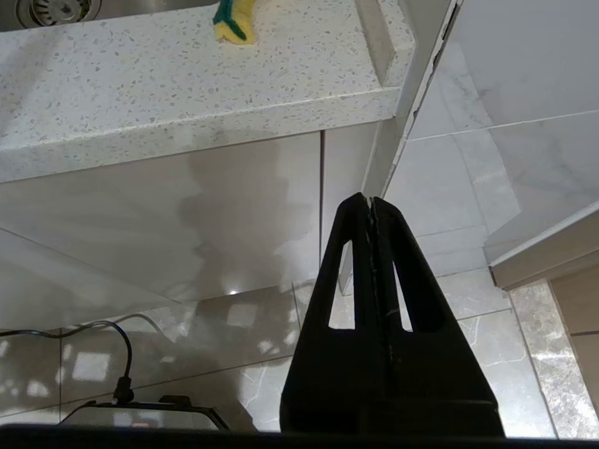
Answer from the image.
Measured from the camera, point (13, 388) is 41.3 in away.
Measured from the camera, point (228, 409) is 39.5 in away.
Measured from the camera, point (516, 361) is 40.5 in away.
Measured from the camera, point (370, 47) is 11.7 in away.
